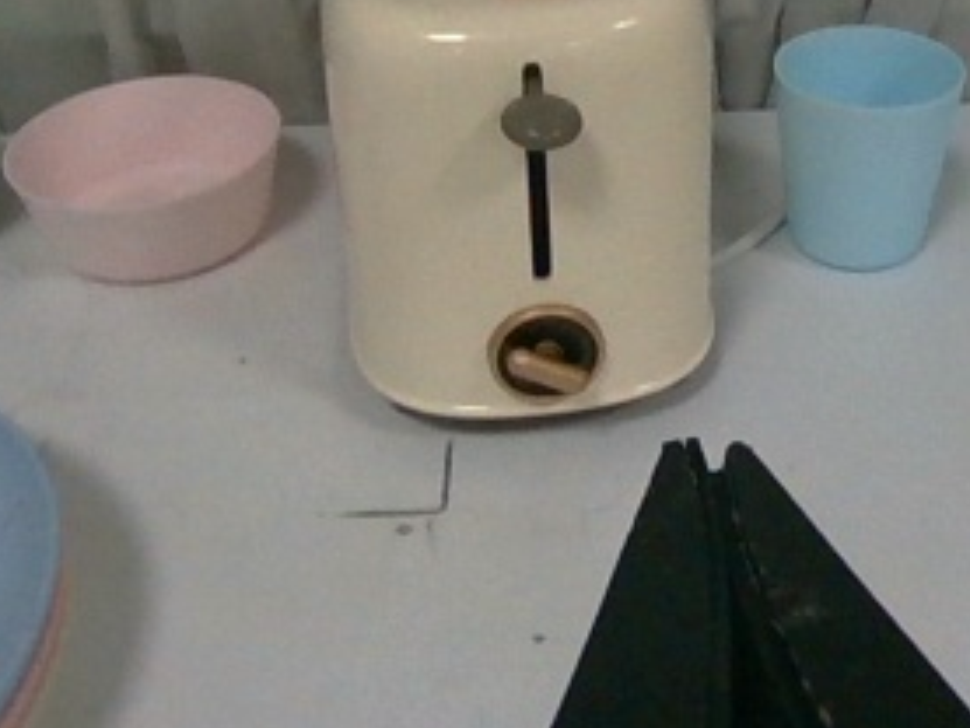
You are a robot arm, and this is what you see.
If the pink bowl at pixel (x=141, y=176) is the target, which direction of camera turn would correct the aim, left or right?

left

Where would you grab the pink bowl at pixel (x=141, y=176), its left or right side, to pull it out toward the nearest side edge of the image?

left

